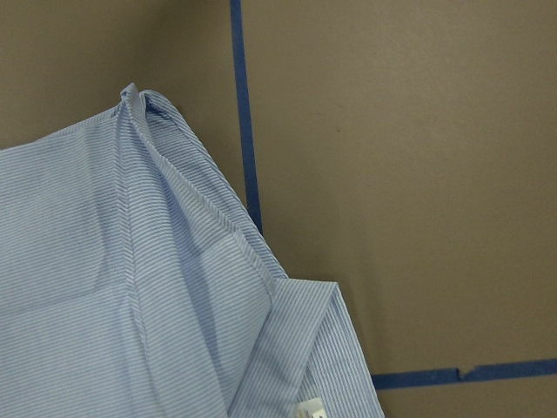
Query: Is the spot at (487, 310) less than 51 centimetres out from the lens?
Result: yes
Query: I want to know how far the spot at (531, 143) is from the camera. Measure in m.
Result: 0.297 metres.
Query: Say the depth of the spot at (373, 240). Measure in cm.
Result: Its depth is about 29.4 centimetres.
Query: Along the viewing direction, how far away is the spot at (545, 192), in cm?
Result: 28.7 centimetres from the camera.
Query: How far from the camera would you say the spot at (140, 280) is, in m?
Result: About 0.278 metres.
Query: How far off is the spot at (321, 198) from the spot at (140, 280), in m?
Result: It's about 0.143 metres.
